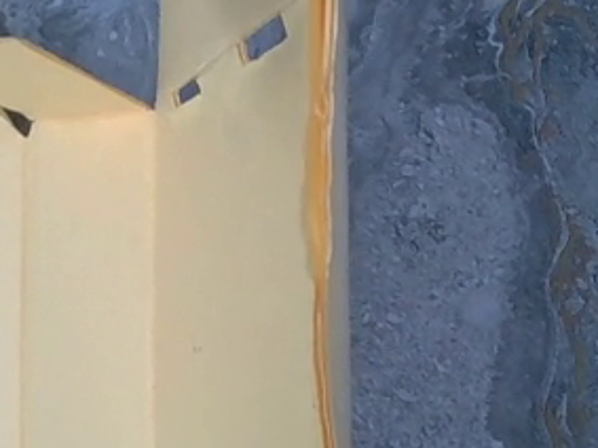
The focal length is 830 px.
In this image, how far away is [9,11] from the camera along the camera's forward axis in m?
0.26

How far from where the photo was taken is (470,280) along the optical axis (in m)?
0.25

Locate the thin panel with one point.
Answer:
(227, 347)

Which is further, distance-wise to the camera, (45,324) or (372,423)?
(372,423)

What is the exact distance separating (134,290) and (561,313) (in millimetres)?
127

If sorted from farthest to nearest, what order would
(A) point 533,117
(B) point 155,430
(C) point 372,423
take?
1. (A) point 533,117
2. (C) point 372,423
3. (B) point 155,430

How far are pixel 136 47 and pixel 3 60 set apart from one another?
67 mm

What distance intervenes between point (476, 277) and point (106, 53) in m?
0.13

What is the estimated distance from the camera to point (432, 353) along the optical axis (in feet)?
0.80

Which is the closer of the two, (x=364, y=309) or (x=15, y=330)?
(x=15, y=330)

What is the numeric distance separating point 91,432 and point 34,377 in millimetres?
20

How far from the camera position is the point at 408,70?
0.26 metres

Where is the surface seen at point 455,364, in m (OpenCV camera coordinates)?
(0.047, 0.042, 0.243)

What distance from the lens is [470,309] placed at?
24.7cm

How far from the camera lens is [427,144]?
25.7cm

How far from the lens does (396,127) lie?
10.14 inches

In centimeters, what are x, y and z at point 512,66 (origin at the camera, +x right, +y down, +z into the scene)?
(6.9, -5.1, 26.3)

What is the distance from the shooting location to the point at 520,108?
0.854ft
